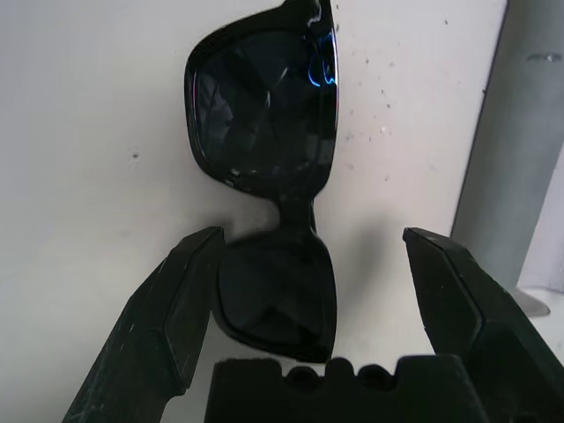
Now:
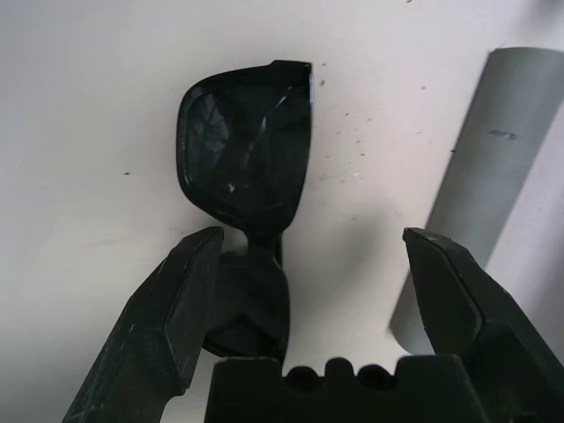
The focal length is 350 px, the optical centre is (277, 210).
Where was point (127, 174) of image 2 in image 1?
[134, 156]
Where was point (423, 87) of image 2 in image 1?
[445, 21]
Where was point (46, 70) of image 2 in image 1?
[29, 45]
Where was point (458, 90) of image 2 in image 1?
[484, 20]
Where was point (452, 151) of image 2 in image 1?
[483, 91]
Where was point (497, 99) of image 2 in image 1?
[531, 21]
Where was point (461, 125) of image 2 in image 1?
[490, 60]
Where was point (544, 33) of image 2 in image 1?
out of view
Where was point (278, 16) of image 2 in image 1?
out of view
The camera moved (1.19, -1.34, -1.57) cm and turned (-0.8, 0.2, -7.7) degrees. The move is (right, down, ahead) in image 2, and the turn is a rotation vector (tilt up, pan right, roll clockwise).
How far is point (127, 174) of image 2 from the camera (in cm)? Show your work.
In image 1: (134, 156)
Lens distortion: small
With the camera's turn undone = (134, 156) rotated by (0.8, -0.2, 7.7) degrees = (141, 132)
Shift in y = 132 - 174 = -42 px
Pixels from centre = 132 - 210 = -78 px
Depth = (focal length * move down - pixels from centre * move ahead) / shift = (350 * (-1.34) - (-78) * (-1.57)) / (-42) = (-469 - 122.46) / (-42) = -591.46 / (-42) = 14.1 cm
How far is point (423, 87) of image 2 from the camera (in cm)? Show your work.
In image 1: (445, 21)
Lens distortion: small
With the camera's turn undone = (445, 21) rotated by (0.8, -0.2, 7.7) degrees = (469, 39)
Shift in y = 39 - 87 = -48 px
Pixels from centre = 39 - 210 = -171 px
Depth = (focal length * move down - pixels from centre * move ahead) / shift = (350 * (-1.34) - (-171) * (-1.57)) / (-48) = (-469 - 268.47) / (-48) = -737.47 / (-48) = 15.4 cm
